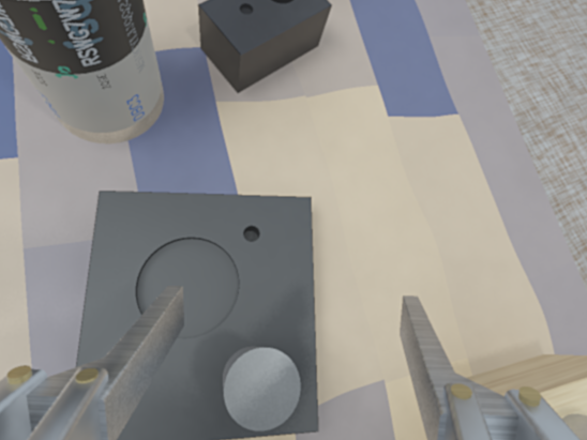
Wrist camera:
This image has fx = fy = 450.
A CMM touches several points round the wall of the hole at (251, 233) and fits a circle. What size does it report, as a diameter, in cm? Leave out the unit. 1
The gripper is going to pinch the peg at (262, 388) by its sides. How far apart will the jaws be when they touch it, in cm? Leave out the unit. 3
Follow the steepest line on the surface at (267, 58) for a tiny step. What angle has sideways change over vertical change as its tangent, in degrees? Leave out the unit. 0
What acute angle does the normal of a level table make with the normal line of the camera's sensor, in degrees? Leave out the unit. 17
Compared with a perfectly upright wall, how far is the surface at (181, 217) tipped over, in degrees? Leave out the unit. 90
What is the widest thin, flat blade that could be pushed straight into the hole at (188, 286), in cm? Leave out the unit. 5
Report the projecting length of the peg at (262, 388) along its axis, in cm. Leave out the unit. 6
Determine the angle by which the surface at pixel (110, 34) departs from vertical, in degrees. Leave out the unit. 0
